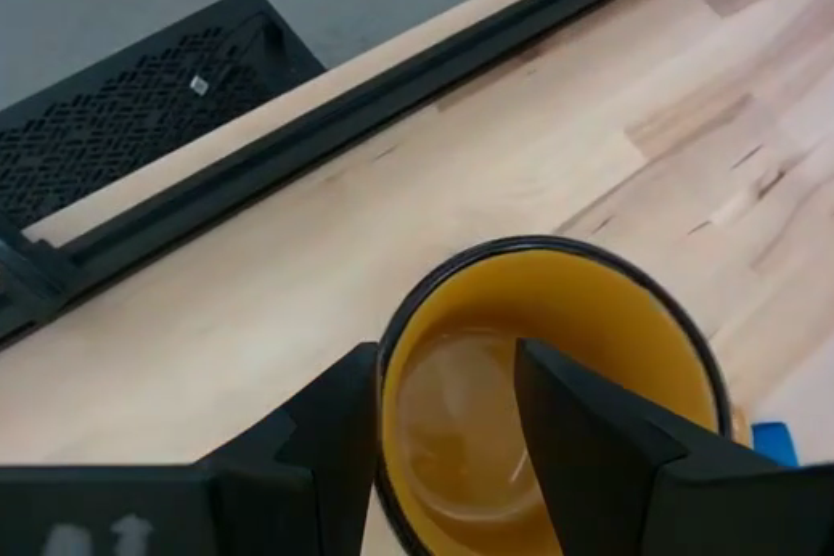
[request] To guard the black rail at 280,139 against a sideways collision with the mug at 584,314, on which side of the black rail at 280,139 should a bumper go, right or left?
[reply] right
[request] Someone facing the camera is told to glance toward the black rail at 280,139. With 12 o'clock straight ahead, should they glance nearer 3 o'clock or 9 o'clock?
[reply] 3 o'clock
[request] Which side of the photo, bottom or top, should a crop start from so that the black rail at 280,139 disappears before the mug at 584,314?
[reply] top
